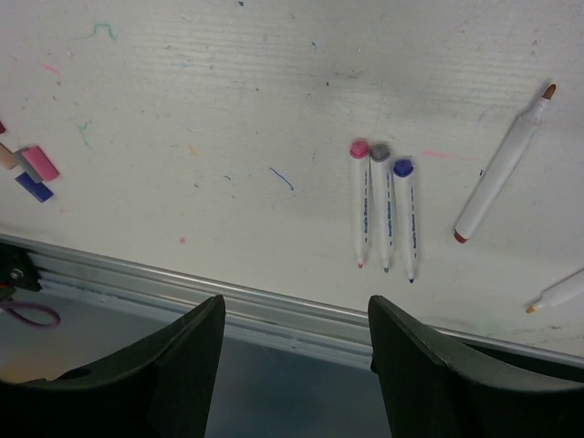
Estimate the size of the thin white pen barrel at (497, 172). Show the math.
True size ≈ 8.5 cm
Edge pixels: (460, 235), (528, 122)
Size in the image = √((528 − 460)² + (235 − 122)²) = 132 px
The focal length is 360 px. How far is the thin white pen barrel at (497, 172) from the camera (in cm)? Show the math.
Distance from the camera = focal length × true size / size in the image = 360 × 8.5 / 132 = 23.2 cm
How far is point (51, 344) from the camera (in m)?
0.57
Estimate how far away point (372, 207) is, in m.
0.26
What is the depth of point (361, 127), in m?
0.23
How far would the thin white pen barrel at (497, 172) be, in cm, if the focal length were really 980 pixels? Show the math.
Distance from the camera = focal length × true size / size in the image = 980 × 8.5 / 132 = 63.1 cm
